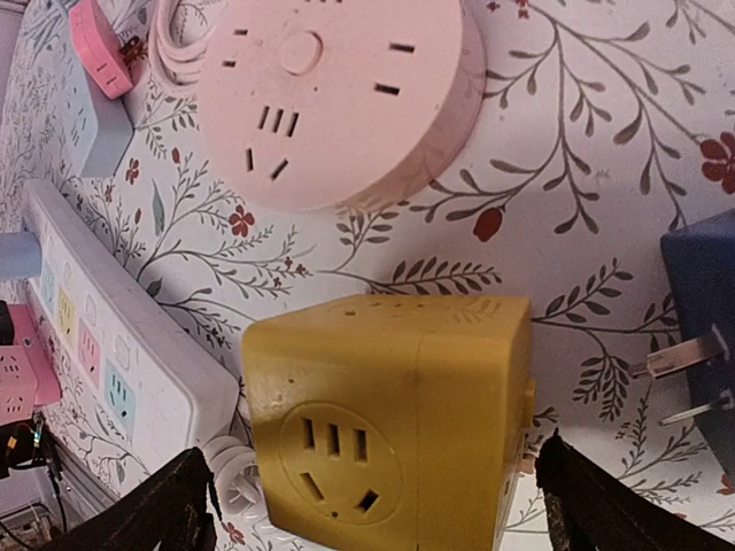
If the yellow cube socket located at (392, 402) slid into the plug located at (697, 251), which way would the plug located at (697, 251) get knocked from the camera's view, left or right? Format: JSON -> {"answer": "right"}
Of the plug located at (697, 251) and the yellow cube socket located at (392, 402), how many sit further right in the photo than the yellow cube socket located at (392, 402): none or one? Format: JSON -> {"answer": "one"}
